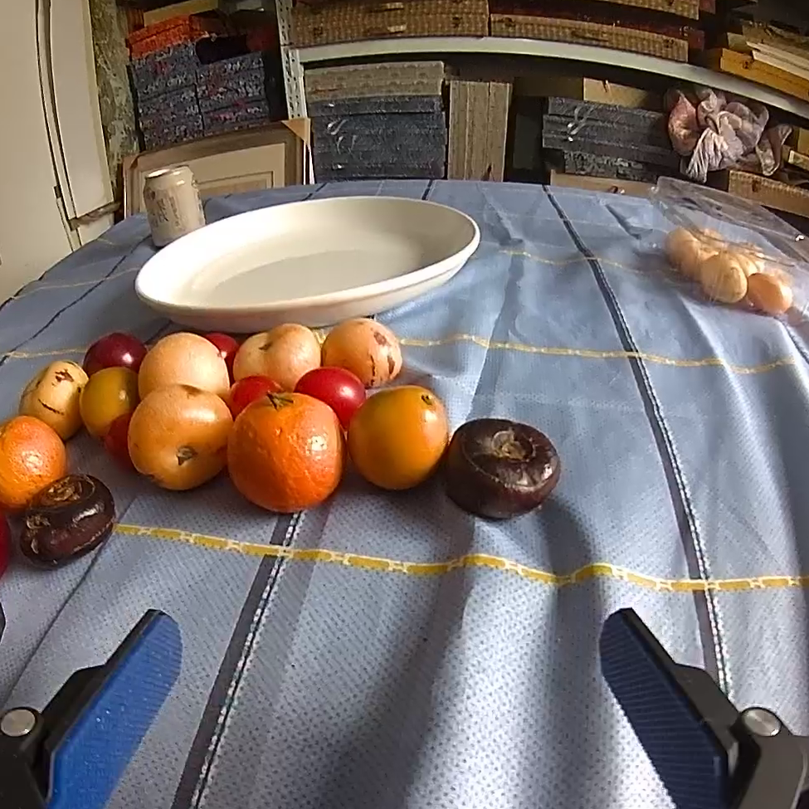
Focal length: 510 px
| straight-line distance the empty white oval plate at x=304, y=259 to the orange at x=283, y=450 | 288 mm. |
| gripper opening for the orange at x=283, y=450 | 43 mm. |
| measured depth of the orange at x=283, y=450 | 175 mm. |
| camera range to the empty white oval plate at x=304, y=259 | 402 mm. |
